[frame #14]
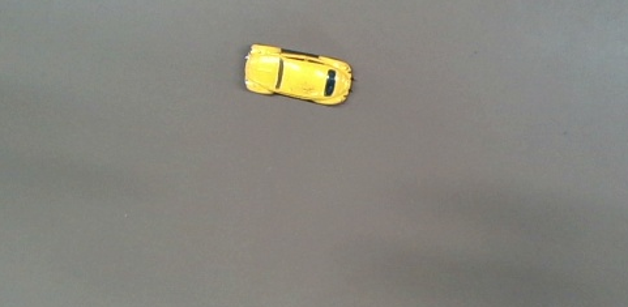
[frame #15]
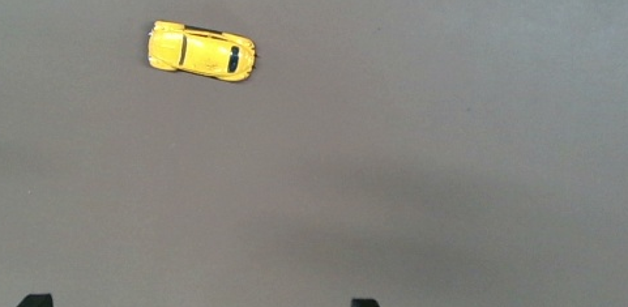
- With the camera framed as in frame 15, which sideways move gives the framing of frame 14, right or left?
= left
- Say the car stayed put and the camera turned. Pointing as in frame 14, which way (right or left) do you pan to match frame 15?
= right
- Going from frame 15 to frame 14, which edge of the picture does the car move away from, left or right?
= left
